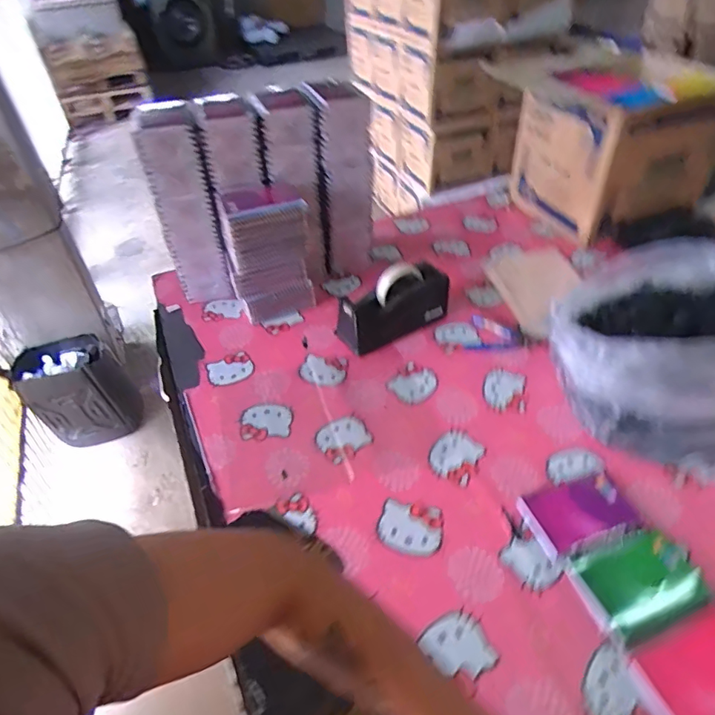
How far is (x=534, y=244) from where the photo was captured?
1233 mm

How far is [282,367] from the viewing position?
35.16 inches

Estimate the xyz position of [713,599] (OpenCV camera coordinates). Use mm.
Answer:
(394, 268, 565)

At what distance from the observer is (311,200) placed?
3.301ft

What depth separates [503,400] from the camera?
81.3cm

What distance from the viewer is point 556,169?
114.8 cm

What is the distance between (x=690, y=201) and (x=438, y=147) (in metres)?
1.503

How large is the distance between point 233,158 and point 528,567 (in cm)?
81.2

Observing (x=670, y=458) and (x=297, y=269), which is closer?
(x=670, y=458)

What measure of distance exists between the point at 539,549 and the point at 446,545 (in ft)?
0.369

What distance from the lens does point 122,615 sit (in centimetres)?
24.5

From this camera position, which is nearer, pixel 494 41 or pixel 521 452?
pixel 521 452

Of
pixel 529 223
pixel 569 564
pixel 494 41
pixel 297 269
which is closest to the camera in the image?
pixel 569 564

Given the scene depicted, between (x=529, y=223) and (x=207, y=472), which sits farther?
(x=529, y=223)

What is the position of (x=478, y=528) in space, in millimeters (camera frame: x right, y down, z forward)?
(154, 218, 652)

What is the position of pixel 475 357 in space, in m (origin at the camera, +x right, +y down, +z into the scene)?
(0.207, 0.001, 0.892)

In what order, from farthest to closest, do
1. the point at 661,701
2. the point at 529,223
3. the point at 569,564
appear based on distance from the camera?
the point at 529,223
the point at 569,564
the point at 661,701

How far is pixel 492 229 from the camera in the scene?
49.99 inches

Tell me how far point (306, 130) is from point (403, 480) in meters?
0.627

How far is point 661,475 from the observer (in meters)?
0.698

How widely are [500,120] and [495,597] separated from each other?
8.024 feet

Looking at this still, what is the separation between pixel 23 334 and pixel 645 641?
2183 mm

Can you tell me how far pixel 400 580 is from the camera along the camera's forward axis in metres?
0.610
